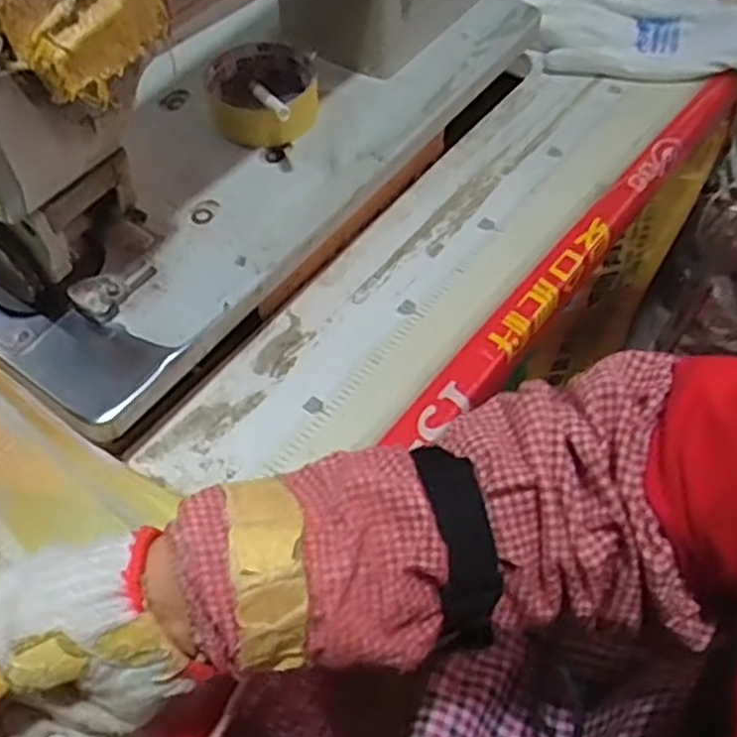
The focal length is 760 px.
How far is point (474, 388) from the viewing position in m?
0.49

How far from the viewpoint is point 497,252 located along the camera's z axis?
0.56 metres

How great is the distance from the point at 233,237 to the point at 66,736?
302 millimetres

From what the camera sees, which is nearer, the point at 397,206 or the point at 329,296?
the point at 329,296

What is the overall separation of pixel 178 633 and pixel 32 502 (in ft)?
0.53

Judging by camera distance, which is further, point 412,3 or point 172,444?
point 412,3

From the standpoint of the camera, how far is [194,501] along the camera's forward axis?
0.30 m

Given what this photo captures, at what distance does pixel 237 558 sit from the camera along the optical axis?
28.5cm

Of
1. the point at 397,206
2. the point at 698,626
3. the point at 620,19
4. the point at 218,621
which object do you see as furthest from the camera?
the point at 620,19

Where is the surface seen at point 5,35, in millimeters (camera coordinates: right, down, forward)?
(-155, -143, 319)

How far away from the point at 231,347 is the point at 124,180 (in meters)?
0.13

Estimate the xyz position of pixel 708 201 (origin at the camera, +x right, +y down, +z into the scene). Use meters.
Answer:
(0.361, -0.177, 0.840)

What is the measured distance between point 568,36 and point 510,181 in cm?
16.3

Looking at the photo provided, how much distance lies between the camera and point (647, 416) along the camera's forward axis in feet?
1.06

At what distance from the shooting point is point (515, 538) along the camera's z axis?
31.4 cm

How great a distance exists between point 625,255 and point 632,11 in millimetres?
242

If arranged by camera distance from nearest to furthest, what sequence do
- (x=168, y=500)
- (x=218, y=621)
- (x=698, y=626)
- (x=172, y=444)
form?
(x=218, y=621) < (x=698, y=626) < (x=168, y=500) < (x=172, y=444)

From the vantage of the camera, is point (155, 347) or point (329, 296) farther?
point (329, 296)

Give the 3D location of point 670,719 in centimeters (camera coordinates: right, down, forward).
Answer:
(14.6, 17.1, 37.7)

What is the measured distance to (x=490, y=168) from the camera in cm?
61.4

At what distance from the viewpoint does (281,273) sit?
1.579 feet

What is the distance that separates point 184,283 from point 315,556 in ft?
0.78

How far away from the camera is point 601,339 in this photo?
37.60 inches
